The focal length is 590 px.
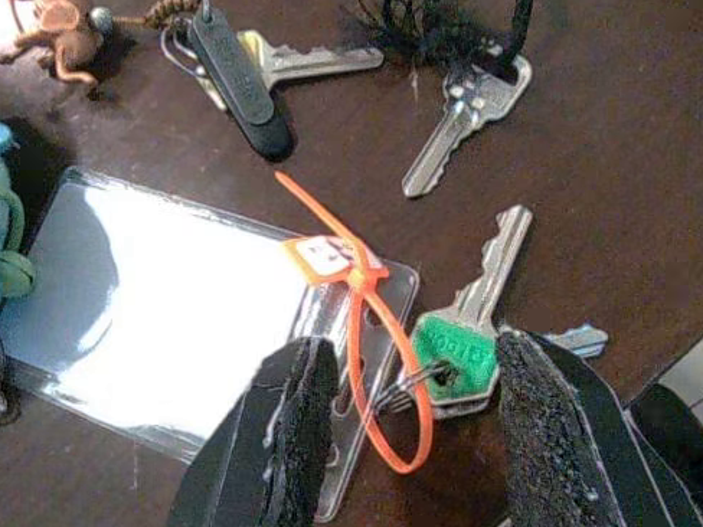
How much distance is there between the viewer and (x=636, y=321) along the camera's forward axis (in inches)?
5.27

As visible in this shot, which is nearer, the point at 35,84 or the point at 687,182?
the point at 687,182

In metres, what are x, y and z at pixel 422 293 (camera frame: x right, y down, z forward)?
(0.018, 0.007, 0.145)

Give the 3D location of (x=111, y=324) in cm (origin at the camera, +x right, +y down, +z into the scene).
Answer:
(-6.3, 1.6, 15.4)

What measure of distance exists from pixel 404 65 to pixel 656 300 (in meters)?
0.09

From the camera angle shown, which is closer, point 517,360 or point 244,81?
point 517,360

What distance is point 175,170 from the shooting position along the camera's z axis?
0.17 meters

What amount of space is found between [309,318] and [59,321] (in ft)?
0.23

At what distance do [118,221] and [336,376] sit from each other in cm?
8.6

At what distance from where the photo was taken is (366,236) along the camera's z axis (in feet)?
0.50

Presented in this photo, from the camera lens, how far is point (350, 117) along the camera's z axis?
0.16 m

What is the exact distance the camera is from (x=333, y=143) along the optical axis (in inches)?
6.41

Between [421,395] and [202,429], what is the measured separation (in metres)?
0.05

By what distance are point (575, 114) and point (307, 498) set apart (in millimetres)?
117

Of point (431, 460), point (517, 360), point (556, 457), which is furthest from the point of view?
point (431, 460)

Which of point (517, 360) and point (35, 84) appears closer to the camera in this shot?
point (517, 360)

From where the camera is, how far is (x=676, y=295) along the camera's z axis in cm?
13.4

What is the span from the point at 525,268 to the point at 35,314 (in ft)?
0.43

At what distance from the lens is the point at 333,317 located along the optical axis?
0.477 feet

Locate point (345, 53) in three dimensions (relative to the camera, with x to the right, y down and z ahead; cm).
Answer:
(-0.2, -5.8, 16.5)

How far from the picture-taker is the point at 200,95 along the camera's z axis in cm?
17.4

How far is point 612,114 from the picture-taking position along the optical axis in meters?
0.15

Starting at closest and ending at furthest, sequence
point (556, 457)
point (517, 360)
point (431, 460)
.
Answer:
1. point (556, 457)
2. point (517, 360)
3. point (431, 460)
